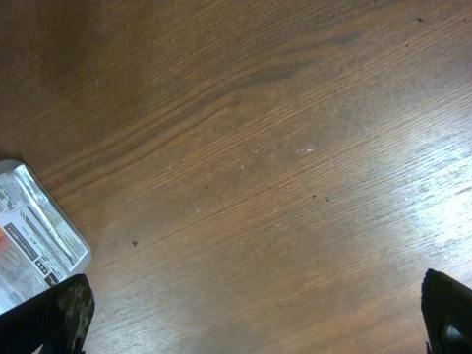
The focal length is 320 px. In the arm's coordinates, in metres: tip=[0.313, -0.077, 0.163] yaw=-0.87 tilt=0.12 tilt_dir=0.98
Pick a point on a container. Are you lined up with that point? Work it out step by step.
Container: pixel (10, 246)
Where the gripper would land: (253, 153)
Offset right in the image ≈ -0.163 m
Offset up in the image ≈ -0.051 m
Image right, in the arm's axes = (cos(yaw), sin(yaw)) = (cos(-0.87), sin(-0.87)) = (0.645, -0.764)
Image up, in the arm's axes = (-sin(yaw), cos(yaw)) = (0.764, 0.645)
Move = offset right * image right + offset up * image up = -0.163 * (0.645, -0.764) + (-0.051) * (0.764, 0.645) = (-0.144, 0.092) m
Goal = tip + move = (0.313, -0.077) + (-0.144, 0.092) = (0.169, 0.015) m
Distance to move = sqrt((-0.144)^2 + 0.092^2) = 0.171 m
Lined up (within 0.02 m)? 0.171 >= 0.02, so no
